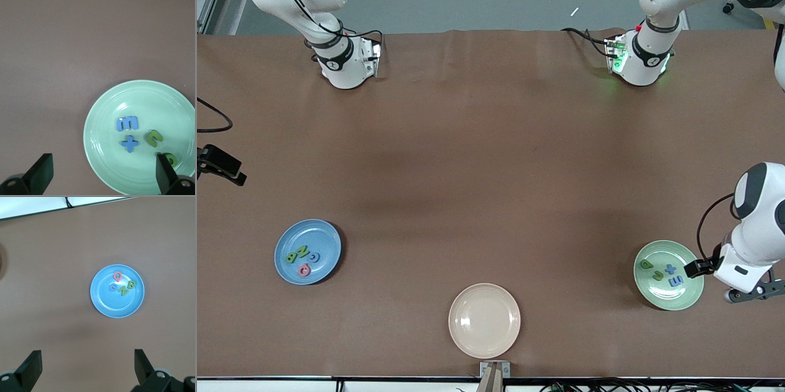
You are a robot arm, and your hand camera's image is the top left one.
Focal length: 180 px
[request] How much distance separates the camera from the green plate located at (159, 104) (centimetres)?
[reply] 29.7 centimetres.
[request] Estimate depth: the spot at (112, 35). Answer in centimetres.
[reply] 32.0 centimetres.
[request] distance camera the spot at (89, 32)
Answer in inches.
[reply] 13.0 inches.
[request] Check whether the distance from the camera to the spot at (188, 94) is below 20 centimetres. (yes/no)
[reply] No.
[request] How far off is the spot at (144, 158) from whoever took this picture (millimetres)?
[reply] 307 millimetres.
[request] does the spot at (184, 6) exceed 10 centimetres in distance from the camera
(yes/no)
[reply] Yes.
